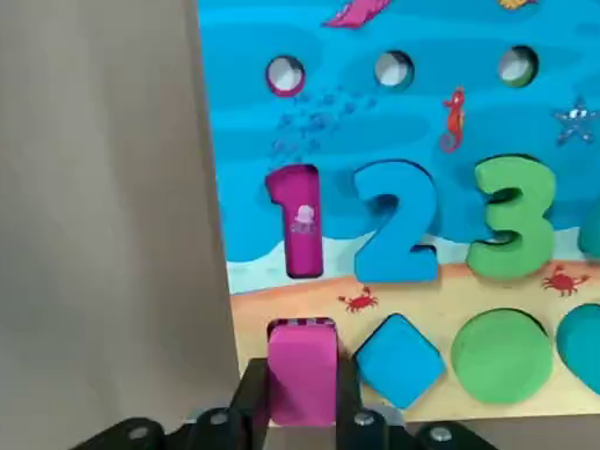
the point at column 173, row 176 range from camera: 6.2 inches.
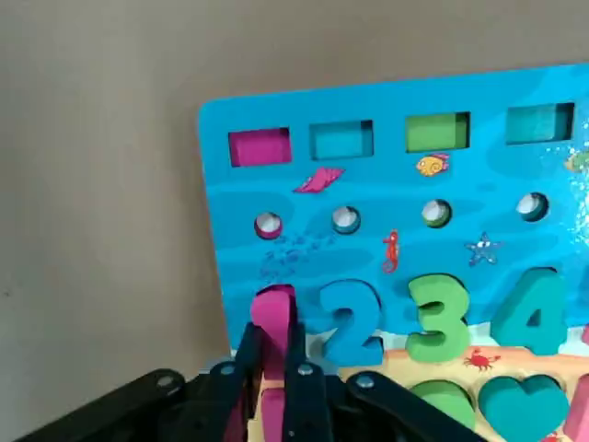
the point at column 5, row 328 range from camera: 7.1 inches.
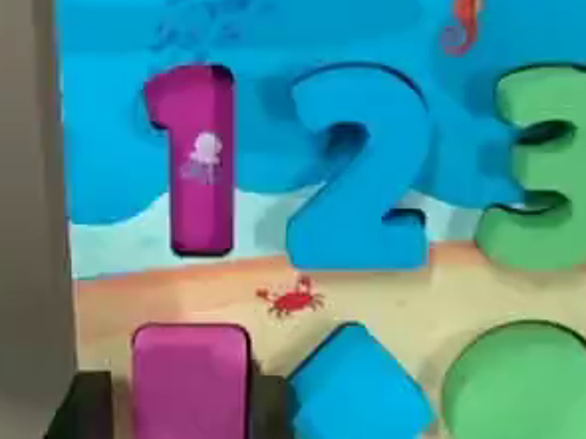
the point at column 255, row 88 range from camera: 5.9 inches.
